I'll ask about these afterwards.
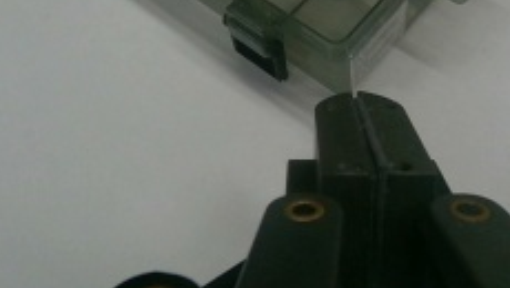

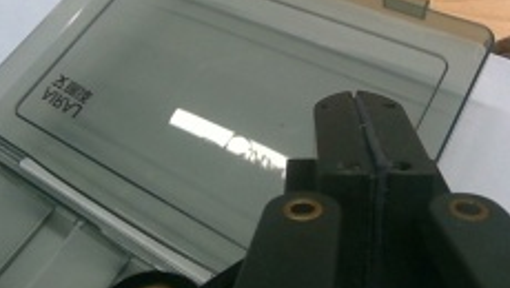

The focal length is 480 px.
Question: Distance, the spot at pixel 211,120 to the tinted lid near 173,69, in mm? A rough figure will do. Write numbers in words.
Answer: Forty-one millimetres.

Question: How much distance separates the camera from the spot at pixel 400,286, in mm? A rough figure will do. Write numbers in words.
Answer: Eighty millimetres.

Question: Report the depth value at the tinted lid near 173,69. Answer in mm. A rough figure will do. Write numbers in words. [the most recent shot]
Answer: Two hundred fifty-five millimetres.

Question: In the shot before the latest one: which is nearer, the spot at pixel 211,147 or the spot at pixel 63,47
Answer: The spot at pixel 211,147.

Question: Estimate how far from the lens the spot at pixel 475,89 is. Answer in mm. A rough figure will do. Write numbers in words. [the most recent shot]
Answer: Two hundred nineteen millimetres.

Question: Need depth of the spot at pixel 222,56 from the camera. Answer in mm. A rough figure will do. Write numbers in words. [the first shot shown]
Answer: Two hundred fourteen millimetres.

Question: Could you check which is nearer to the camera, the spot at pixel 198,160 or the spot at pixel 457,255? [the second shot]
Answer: The spot at pixel 457,255.

